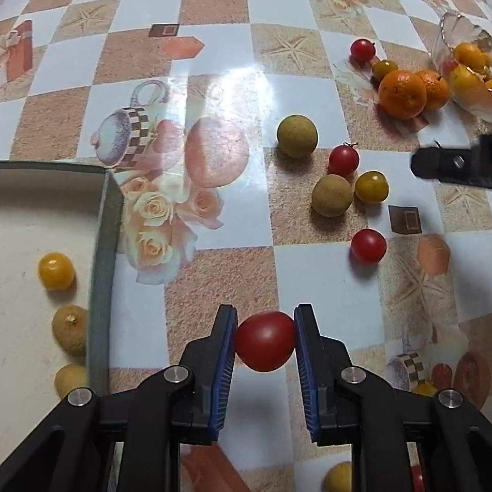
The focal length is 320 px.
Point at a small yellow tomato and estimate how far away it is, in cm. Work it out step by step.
Position in the image: (370, 188)
Opposite edges: (371, 170), (371, 203)
Span in pixels = 203 - 170 = 33 px
True span: about 2.1 cm
Depth = focal length * true span / span in pixels = 320 * 2.1 / 33 = 20.4 cm
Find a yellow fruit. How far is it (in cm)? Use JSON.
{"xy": [339, 477], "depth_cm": 13.8}
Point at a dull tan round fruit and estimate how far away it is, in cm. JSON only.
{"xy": [69, 323], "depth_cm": 13.2}
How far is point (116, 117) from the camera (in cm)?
19.5
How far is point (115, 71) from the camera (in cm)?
20.6
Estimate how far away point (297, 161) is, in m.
0.204
